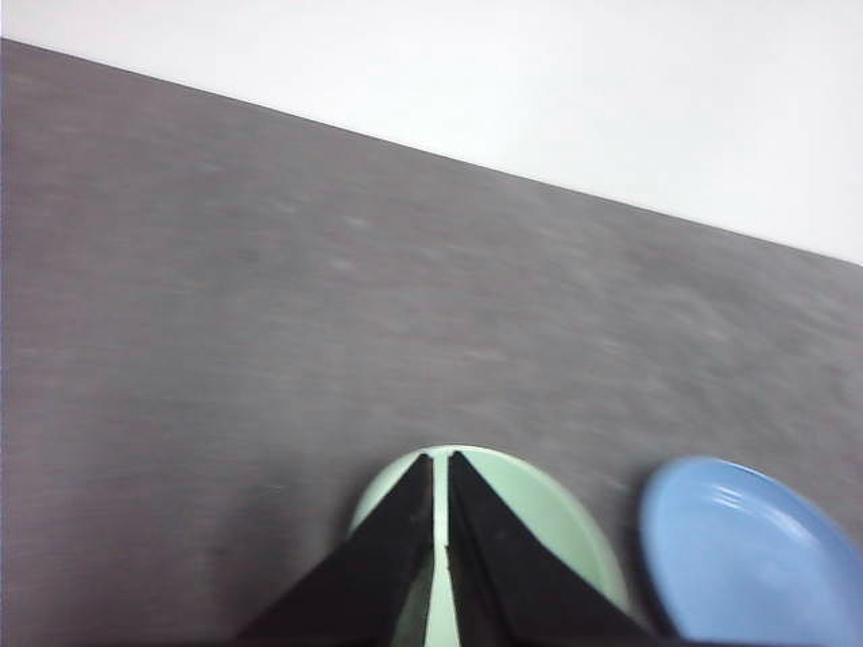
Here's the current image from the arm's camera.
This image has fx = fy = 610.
Prompt: What planar nudge makes the fingers point straight at the bowl at pixel <554, 518>? In cm, please.
Response: right: 6.2, then down: 14.9

Prompt: Alignment to the plate at pixel <747, 560>, two components please: lateral and vertical. In cm, please.
Response: right: 21.0, then down: 23.1

